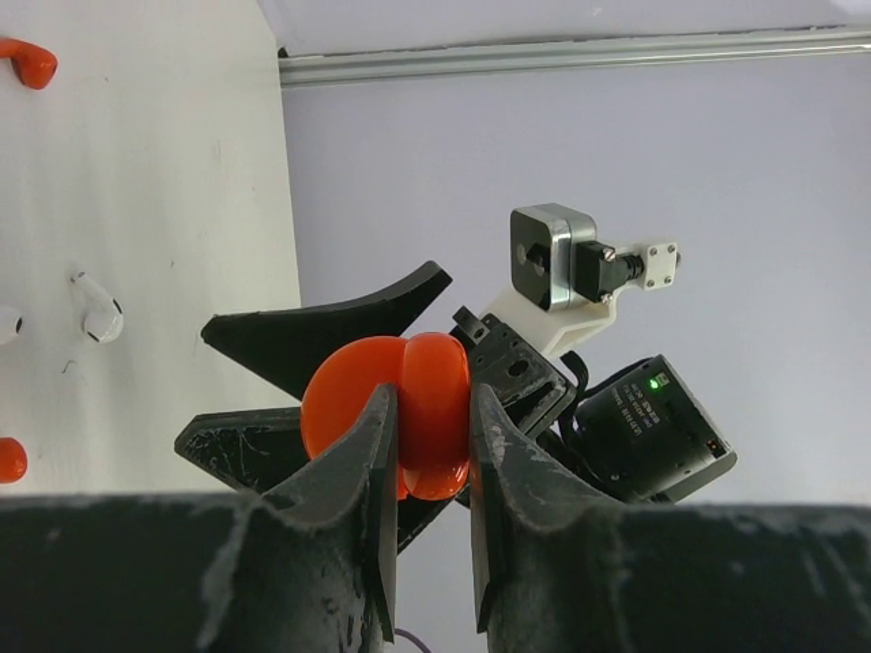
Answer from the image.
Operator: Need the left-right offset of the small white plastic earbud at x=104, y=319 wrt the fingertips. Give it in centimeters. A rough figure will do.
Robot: Left: 15 centimeters.
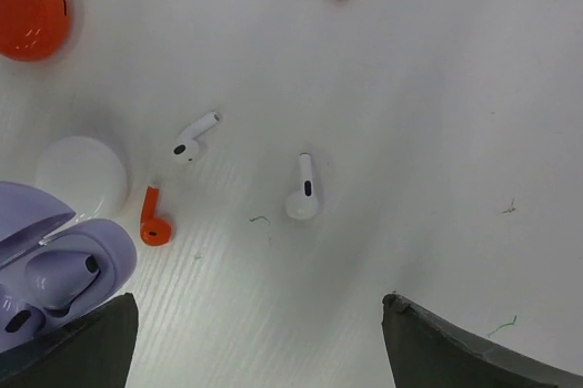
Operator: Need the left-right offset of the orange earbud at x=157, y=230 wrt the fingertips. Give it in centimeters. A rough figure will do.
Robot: Left: 5 centimeters.
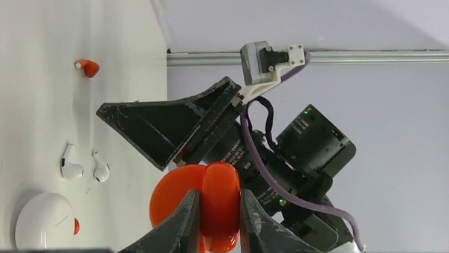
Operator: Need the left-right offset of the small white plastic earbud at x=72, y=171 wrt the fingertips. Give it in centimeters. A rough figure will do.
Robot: Left: 12 centimeters.
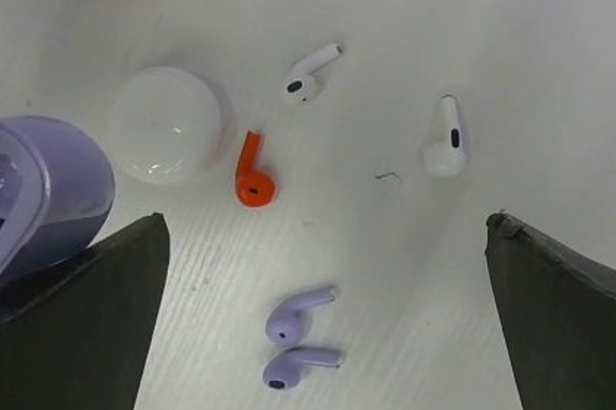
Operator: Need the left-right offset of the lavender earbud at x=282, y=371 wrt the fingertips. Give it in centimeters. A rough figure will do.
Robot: Left: 2 centimeters.
